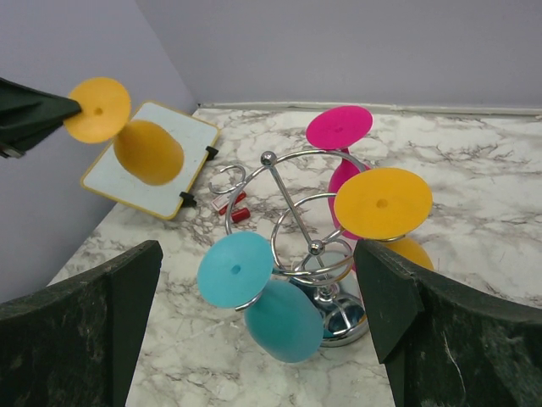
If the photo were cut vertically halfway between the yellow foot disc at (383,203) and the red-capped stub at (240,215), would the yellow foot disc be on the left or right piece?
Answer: Right.
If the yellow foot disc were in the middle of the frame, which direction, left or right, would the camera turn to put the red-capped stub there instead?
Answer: Left.
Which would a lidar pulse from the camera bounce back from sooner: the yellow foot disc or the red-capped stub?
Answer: The yellow foot disc.
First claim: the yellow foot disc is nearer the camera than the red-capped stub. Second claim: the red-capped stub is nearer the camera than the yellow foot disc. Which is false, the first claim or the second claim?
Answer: The second claim.
